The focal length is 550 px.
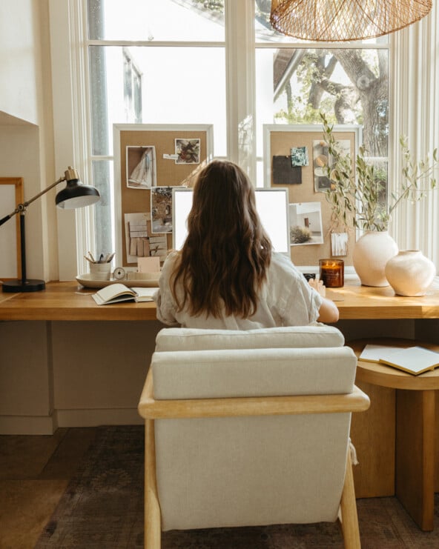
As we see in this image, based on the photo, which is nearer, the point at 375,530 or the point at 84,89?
the point at 375,530

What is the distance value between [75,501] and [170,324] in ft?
2.93

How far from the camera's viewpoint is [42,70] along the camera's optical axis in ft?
8.77

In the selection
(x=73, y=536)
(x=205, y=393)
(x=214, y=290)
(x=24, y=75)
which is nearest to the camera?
(x=205, y=393)

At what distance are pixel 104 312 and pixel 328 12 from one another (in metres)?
1.43

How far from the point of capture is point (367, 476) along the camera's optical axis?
7.03 feet

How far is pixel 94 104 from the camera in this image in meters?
2.79

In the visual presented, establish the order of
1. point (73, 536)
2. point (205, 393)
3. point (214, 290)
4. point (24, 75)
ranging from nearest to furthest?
point (205, 393) < point (214, 290) < point (73, 536) < point (24, 75)

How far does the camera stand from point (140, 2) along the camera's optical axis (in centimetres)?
278

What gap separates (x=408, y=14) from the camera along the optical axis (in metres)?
1.95

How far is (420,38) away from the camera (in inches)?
108

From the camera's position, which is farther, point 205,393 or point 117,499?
point 117,499

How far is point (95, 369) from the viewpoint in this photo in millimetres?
2840

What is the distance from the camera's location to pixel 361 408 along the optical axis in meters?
1.27

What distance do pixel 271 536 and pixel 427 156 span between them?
192 cm

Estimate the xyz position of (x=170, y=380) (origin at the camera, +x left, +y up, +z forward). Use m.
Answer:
(0.11, -0.24, 1.26)

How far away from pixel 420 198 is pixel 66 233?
176 centimetres

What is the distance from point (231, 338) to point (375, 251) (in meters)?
1.39

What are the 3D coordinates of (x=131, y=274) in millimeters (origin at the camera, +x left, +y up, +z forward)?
(407, 0, 2527)

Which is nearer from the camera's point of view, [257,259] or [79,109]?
[257,259]

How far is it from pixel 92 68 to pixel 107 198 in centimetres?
66

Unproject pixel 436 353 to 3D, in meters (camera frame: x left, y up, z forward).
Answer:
(-0.82, -0.30, 2.05)

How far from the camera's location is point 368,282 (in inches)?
101
